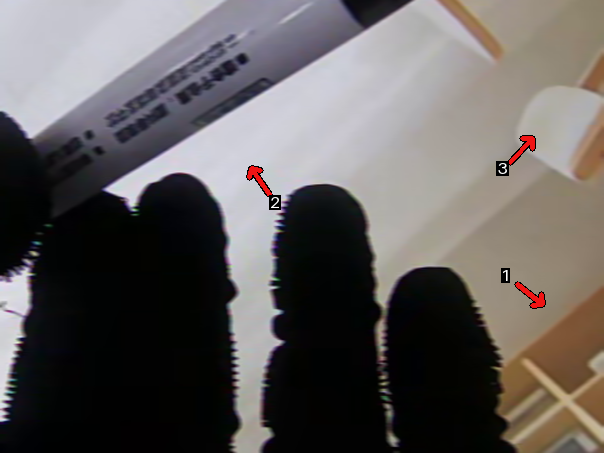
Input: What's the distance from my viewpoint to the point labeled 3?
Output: Close to 40.1 cm.
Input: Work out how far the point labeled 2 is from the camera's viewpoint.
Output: Maybe 40.9 cm.
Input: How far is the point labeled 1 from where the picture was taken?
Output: 39.1 cm from the camera.
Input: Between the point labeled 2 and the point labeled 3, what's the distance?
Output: Roughly 16.2 cm.
